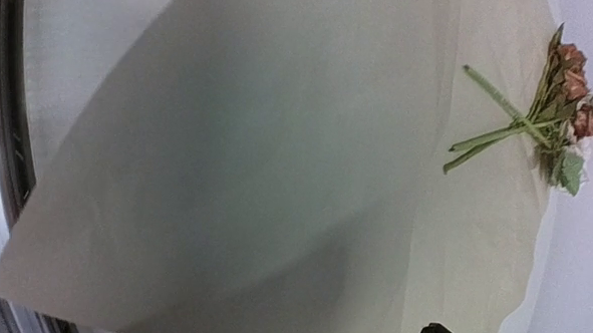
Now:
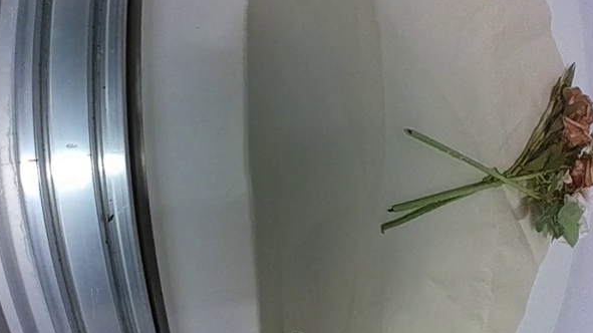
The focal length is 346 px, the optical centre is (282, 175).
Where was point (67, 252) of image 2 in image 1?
out of view
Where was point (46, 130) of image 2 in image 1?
out of view
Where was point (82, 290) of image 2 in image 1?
out of view
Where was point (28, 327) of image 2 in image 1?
out of view
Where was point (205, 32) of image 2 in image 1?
out of view
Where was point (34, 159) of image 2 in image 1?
out of view
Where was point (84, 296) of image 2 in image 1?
out of view
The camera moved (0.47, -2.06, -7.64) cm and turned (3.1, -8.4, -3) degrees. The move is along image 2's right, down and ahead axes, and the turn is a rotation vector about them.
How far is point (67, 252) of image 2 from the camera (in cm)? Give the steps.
Match in image 1: out of view, so can't triangulate
Depth by eye ≈ 15.4 cm
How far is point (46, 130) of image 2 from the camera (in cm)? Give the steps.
Match in image 1: out of view, so can't triangulate
Depth by eye ≈ 14.4 cm
